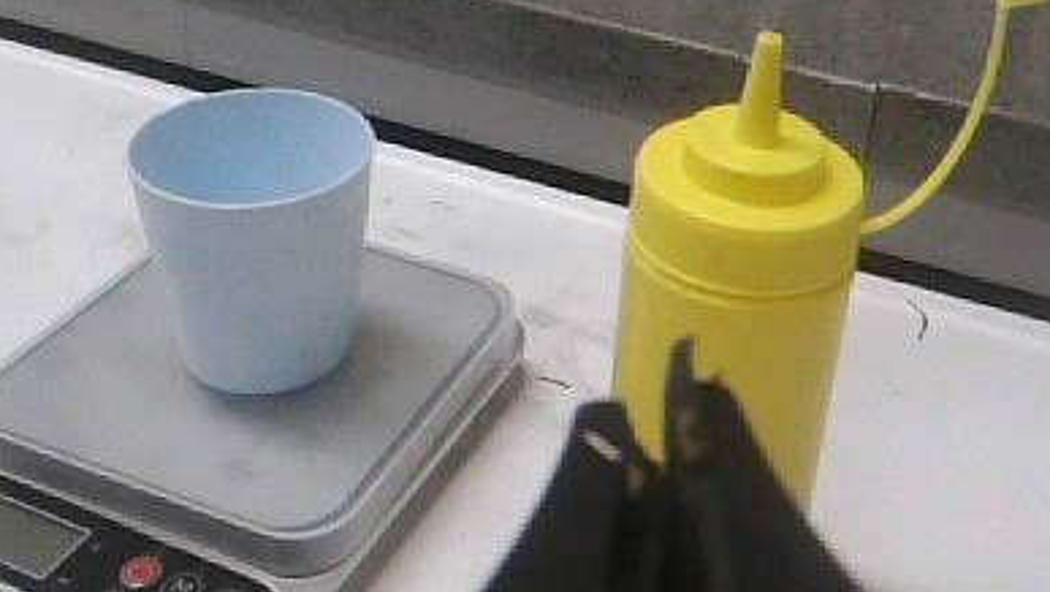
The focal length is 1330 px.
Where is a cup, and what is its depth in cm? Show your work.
Position in the image: (248, 177)
Endpoints: (250, 90), (250, 392)
Apparent size = 392 - 90 = 302 px
True size ≈ 10.0 cm
Depth = focal length · true size / apparent size = 1330 · 10.0 / 302 = 44.0 cm
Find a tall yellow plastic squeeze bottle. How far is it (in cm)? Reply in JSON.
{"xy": [747, 202], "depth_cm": 34.8}
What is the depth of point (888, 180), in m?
0.579
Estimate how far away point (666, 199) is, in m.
0.346
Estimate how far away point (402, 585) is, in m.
0.429
